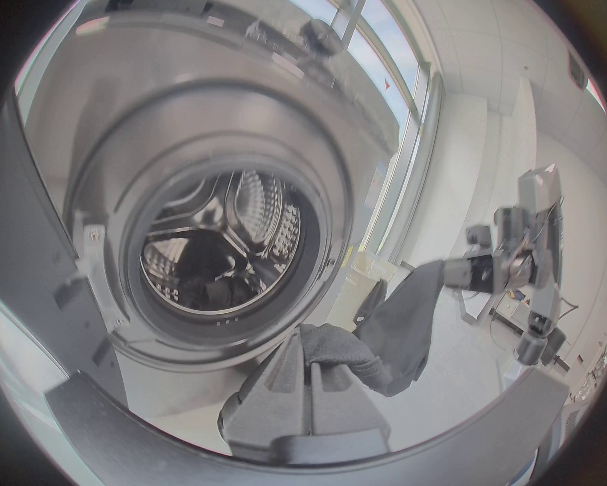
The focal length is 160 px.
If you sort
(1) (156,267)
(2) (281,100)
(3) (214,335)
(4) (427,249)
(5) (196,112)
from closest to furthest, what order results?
1. (5) (196,112)
2. (2) (281,100)
3. (3) (214,335)
4. (1) (156,267)
5. (4) (427,249)

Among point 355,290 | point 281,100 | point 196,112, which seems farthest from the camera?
point 355,290

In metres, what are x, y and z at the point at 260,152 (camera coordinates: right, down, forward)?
(-0.048, -0.102, 0.167)

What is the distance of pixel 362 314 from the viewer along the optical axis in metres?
0.64

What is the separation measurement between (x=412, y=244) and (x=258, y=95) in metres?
2.51

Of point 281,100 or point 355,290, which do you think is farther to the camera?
point 355,290

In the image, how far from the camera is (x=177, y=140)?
112 mm

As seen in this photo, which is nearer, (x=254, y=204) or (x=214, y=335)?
(x=214, y=335)

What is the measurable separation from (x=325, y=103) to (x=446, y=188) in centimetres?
241.9

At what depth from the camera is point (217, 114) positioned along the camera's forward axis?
123mm

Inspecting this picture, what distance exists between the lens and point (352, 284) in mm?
642

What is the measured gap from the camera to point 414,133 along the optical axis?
152.4 centimetres

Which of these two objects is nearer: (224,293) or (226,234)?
(224,293)

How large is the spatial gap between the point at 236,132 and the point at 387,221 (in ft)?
6.80

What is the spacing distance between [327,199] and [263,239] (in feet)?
1.23

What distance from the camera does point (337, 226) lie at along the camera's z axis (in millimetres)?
324

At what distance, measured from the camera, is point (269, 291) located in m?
0.38

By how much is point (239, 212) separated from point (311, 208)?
1.007ft

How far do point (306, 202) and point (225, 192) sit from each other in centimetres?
27.8

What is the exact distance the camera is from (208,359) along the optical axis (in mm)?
251

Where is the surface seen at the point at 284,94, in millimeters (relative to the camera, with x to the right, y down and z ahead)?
(-21, -163, 141)

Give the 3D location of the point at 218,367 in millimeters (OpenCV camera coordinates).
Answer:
(-176, 257, 265)

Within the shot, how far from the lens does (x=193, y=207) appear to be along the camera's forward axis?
372mm
